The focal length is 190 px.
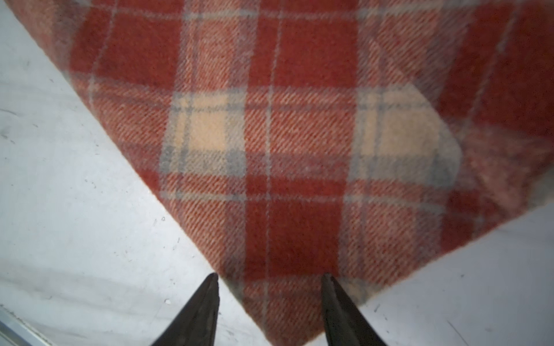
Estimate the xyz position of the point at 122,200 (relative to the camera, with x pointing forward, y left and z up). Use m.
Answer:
(0.125, 0.095, -0.017)

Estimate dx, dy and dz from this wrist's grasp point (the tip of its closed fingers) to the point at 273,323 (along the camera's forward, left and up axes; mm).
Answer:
(10, -1, -26)

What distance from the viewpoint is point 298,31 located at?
0.10 meters

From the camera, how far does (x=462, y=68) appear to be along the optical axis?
0.286 feet

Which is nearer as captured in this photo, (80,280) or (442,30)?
(442,30)

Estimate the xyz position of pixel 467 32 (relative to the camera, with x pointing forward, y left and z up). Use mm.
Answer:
(85, -87, 58)

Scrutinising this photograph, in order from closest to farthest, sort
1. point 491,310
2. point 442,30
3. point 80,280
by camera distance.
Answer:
point 442,30 → point 491,310 → point 80,280

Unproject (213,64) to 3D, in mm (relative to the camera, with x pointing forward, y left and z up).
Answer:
(101, 29, 53)

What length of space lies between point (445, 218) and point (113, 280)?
0.658 feet

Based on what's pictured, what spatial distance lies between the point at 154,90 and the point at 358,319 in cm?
13.4

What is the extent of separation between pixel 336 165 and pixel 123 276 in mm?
150

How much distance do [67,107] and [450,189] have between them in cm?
22.4

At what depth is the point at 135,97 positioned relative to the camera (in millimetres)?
106

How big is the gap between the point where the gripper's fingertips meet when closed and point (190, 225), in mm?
51

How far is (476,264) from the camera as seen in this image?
0.11 meters

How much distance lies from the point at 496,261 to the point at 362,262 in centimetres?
7.6

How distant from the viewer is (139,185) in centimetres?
12.3

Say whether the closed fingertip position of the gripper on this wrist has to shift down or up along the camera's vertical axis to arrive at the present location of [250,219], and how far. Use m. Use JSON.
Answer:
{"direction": "up", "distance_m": 0.027}

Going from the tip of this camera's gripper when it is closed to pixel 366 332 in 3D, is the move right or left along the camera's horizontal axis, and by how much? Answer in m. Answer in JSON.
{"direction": "right", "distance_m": 0.030}

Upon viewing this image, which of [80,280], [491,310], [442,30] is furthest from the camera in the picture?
[80,280]

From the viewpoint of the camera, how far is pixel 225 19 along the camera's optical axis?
100 mm

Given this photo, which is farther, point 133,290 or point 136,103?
point 133,290

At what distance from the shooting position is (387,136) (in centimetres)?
9.5

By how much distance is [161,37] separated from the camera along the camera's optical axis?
10.3 centimetres

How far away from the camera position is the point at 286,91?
0.319 feet

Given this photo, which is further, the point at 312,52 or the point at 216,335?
the point at 216,335

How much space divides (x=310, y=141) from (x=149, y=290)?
136mm
